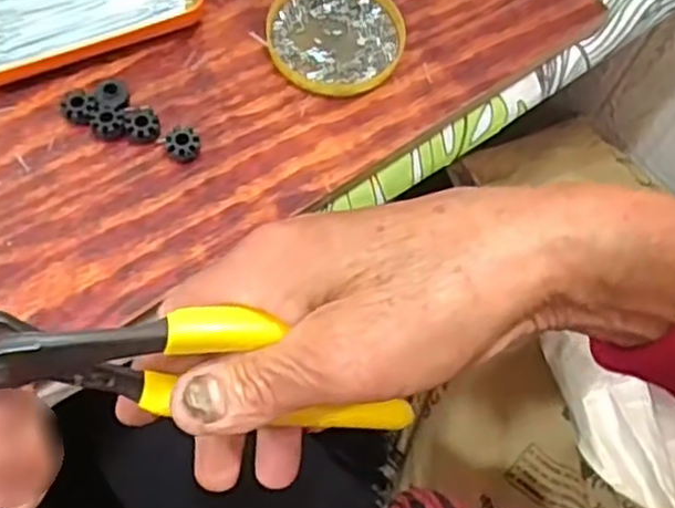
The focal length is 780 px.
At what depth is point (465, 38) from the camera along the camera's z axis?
1.622 ft

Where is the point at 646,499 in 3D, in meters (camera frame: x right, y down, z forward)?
(0.222, 0.177, 0.567)

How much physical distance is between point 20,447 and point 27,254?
0.170 metres

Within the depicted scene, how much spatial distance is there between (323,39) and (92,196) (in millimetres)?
173

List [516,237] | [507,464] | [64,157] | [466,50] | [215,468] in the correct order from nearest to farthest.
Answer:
1. [516,237]
2. [215,468]
3. [64,157]
4. [466,50]
5. [507,464]

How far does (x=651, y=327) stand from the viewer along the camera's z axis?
0.768 feet

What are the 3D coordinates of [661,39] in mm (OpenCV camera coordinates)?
(329, -218, 796)

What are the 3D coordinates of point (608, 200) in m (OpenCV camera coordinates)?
(0.073, -0.014, 0.210)

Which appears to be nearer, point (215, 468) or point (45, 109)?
point (215, 468)

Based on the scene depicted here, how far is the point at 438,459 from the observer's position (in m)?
0.991

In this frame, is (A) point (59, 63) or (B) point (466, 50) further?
(B) point (466, 50)

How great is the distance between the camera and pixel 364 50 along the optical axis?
18.82 inches

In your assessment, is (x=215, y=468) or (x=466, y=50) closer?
(x=215, y=468)

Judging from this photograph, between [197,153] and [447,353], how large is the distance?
0.262 meters

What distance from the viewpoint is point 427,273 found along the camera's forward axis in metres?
0.206

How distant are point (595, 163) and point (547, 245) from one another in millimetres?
638

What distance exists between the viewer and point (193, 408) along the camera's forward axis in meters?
0.234

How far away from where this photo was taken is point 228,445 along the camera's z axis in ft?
0.907

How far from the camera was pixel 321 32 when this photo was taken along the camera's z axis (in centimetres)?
48.3

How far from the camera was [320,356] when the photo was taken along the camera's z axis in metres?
0.214

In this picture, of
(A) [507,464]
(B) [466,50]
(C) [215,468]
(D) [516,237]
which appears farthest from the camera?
(A) [507,464]

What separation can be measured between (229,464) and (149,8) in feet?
0.992

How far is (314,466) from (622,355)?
0.361 m
